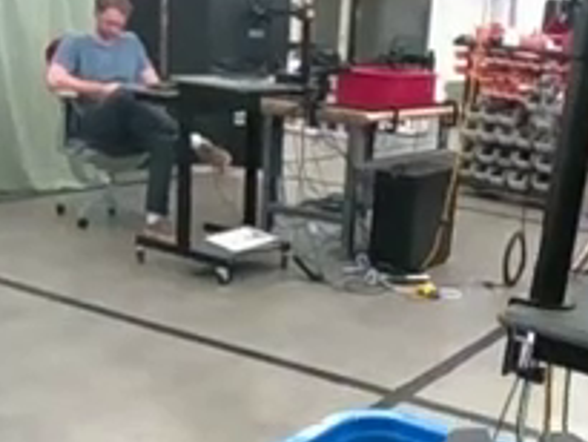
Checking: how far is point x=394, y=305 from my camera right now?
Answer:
4.30 m
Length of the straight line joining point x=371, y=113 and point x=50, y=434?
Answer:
2.56 m
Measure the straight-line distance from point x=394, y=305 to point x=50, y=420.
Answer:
1.76 m
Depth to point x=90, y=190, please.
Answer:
5.96 m
